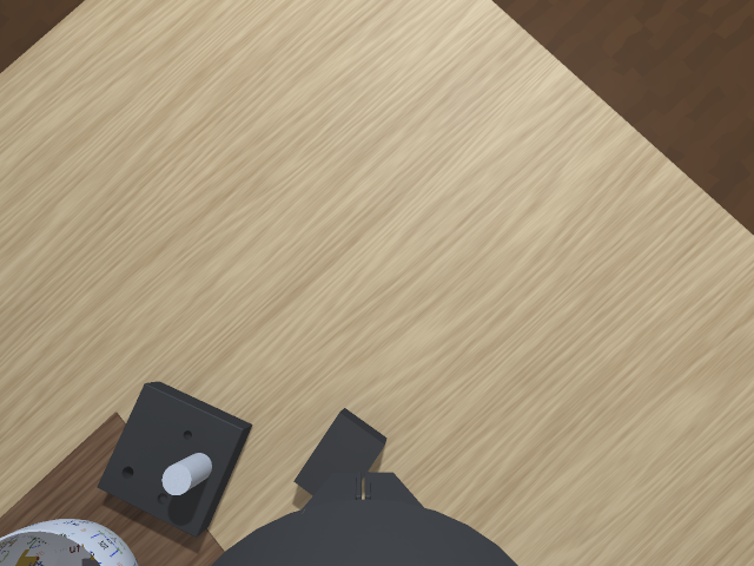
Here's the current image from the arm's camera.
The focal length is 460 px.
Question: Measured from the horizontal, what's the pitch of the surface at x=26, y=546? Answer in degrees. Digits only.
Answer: 61

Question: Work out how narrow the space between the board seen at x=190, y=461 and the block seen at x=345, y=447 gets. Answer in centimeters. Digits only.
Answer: 4

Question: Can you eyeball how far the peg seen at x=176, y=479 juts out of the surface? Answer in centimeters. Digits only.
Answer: 3

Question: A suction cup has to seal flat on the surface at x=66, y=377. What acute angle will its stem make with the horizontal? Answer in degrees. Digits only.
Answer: 90

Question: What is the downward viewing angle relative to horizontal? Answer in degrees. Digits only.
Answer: 81

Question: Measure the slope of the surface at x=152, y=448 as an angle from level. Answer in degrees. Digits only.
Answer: 0

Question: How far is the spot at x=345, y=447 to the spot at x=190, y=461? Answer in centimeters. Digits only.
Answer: 9

